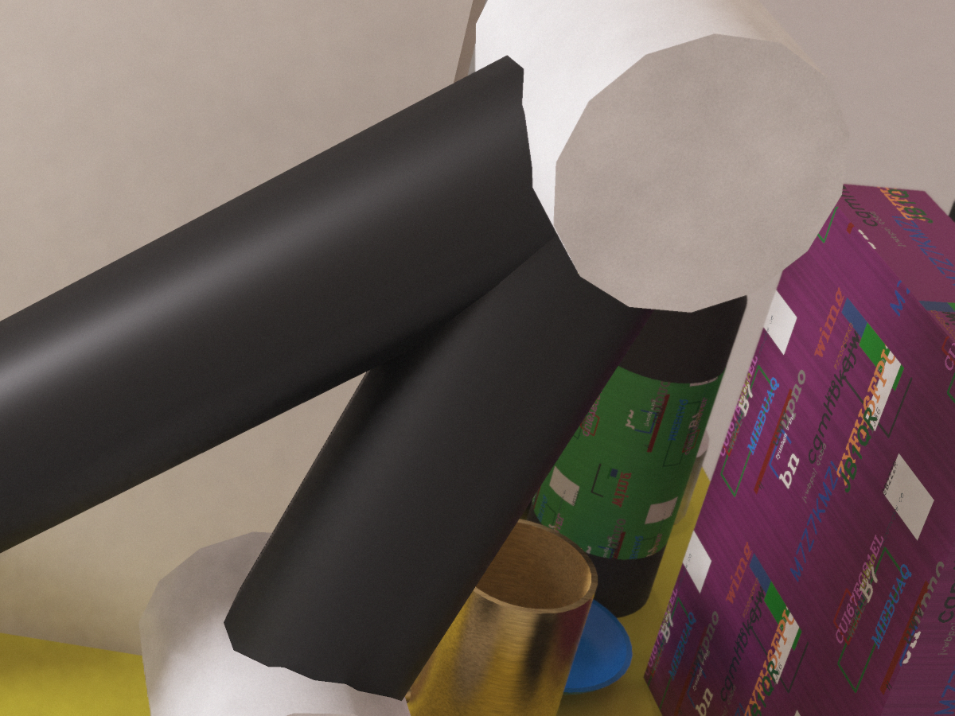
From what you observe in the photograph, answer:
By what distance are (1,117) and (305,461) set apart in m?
0.205

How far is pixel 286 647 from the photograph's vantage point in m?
0.720

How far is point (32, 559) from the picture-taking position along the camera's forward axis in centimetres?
92.0

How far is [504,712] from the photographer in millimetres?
891

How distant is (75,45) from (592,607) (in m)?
0.418

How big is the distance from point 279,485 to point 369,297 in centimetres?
26.5

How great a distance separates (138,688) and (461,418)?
326 millimetres

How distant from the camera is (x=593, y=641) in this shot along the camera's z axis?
1.029 m

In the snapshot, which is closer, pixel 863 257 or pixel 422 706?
pixel 863 257

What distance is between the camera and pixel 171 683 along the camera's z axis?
745 millimetres

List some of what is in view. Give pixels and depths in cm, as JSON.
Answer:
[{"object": "mug", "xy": [511, 640], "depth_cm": 87.0}]

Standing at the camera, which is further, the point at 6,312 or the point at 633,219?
the point at 6,312

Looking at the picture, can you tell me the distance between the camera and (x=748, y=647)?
0.915 metres

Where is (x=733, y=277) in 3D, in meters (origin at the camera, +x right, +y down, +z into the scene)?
(0.083, -0.026, 0.645)

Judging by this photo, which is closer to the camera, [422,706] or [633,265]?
[633,265]

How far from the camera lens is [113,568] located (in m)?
0.923

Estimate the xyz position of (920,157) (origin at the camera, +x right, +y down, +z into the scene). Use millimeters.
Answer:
(919, -417, 4122)

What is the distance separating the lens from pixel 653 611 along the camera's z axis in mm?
1073
